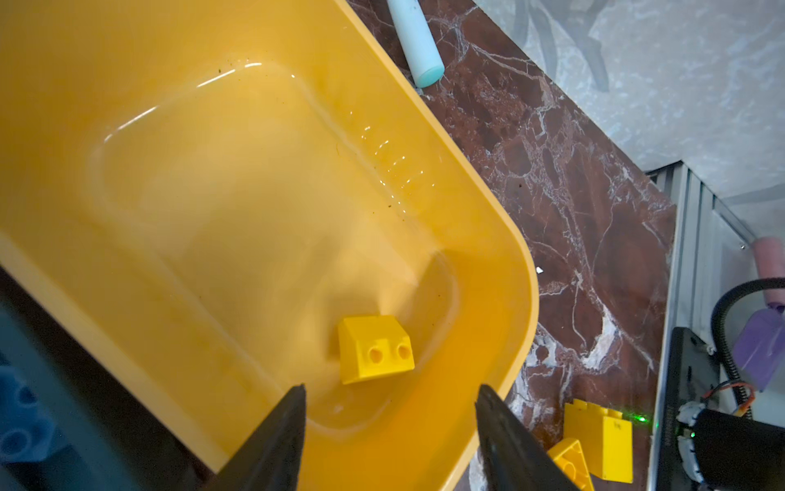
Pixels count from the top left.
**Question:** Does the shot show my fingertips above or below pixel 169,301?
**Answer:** In the shot, the fingertips are below pixel 169,301.

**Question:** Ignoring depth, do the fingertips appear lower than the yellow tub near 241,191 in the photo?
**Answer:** Yes.

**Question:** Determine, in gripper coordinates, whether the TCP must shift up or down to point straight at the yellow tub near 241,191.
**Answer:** It's up in the gripper's frame.

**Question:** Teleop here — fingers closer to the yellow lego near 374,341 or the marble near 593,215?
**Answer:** The yellow lego is the nearer one.

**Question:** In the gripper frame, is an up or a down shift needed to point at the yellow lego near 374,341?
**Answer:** It's down.

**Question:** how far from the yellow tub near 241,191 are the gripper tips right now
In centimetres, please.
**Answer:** About 14.0 centimetres straight-line.

